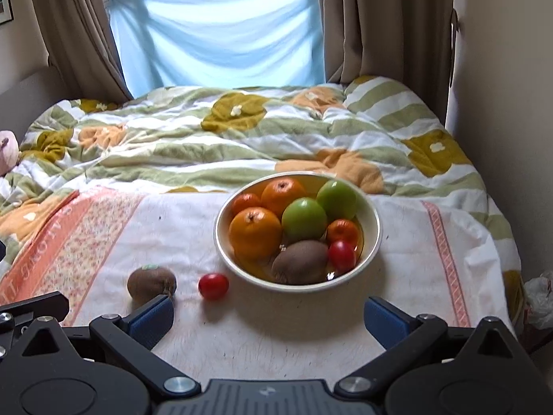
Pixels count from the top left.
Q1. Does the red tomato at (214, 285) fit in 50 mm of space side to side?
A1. yes

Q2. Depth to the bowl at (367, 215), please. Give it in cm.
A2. 36 cm

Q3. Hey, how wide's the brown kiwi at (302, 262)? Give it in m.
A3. 0.06 m

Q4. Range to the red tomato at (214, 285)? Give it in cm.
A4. 31 cm

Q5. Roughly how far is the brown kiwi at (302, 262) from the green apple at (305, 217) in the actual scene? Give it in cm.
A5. 6 cm

